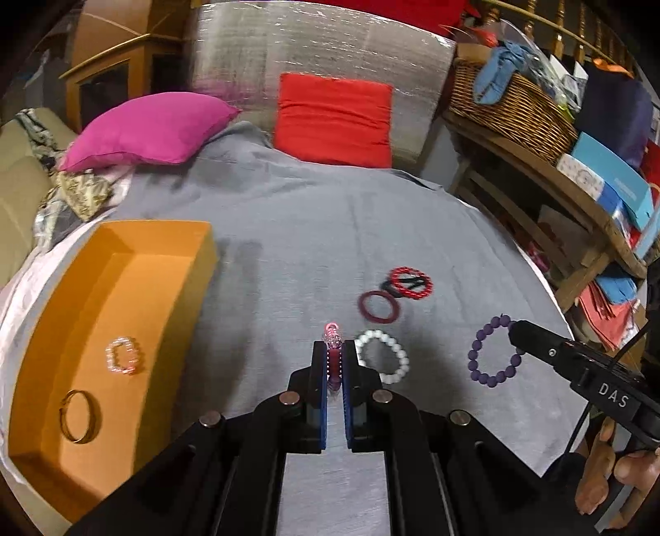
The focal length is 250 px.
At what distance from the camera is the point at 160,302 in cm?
26.0

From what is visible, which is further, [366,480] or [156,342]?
[156,342]

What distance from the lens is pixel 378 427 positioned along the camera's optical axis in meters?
0.072

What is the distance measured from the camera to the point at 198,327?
0.257m

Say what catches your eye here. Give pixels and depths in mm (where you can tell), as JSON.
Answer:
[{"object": "pink bead ring", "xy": [122, 356]}, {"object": "grey cloth", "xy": [288, 215], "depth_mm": 431}, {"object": "gold bangle", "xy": [78, 417]}]

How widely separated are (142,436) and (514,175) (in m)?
1.329

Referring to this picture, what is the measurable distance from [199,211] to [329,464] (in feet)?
1.462

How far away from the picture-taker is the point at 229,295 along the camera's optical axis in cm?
29.4

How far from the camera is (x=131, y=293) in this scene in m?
0.258

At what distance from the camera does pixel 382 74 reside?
0.697m

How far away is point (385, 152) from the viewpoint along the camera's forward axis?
2.536 ft

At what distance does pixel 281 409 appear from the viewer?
7.4 cm

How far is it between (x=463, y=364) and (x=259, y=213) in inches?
15.65

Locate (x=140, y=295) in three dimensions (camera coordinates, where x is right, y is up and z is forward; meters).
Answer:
(-0.242, -0.016, 0.259)

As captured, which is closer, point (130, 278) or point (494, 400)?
point (494, 400)

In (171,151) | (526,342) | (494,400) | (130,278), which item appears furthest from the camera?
(171,151)

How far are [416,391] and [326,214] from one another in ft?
1.088

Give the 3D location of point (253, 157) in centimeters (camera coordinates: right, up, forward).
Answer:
(-18.0, 29.6, 52.3)
